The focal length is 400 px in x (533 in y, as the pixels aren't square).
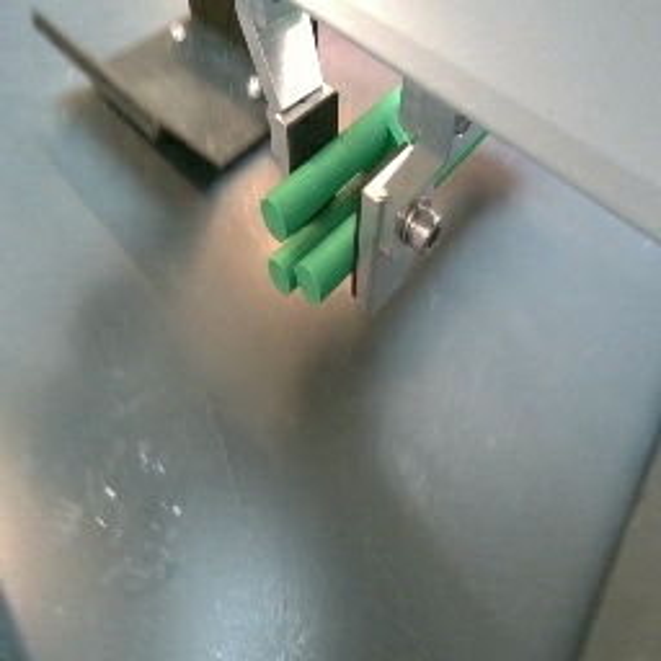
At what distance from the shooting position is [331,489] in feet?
0.46

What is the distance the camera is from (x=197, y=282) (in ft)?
0.59

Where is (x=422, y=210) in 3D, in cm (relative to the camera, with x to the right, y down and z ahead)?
(2.8, -2.5, 11.3)

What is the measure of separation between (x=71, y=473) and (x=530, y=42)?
0.16 metres

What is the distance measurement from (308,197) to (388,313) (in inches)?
2.23

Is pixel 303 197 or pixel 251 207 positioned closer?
pixel 303 197

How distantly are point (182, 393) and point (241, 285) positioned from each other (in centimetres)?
4.6

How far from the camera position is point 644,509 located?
0.414ft

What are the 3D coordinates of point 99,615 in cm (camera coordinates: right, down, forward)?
(-6.7, 6.5, 12.0)

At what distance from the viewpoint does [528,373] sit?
6.33 inches

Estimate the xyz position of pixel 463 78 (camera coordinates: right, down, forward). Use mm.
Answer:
(25, -33, 70)

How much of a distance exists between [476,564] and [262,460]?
75 mm

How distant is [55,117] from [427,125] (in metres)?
0.24

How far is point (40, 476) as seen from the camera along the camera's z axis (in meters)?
0.14

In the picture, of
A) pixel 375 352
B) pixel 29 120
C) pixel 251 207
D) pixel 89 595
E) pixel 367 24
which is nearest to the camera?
pixel 367 24

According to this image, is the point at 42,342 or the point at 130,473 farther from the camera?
the point at 42,342

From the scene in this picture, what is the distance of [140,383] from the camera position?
0.16 m

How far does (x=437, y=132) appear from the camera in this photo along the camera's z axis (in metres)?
0.10

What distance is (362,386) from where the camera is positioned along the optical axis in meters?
0.16

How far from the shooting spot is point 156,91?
0.24 metres

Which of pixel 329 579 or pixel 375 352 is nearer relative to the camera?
pixel 329 579

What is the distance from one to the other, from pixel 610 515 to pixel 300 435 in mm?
108

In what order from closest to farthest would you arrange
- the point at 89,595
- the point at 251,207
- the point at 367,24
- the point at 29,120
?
the point at 367,24 → the point at 89,595 → the point at 251,207 → the point at 29,120
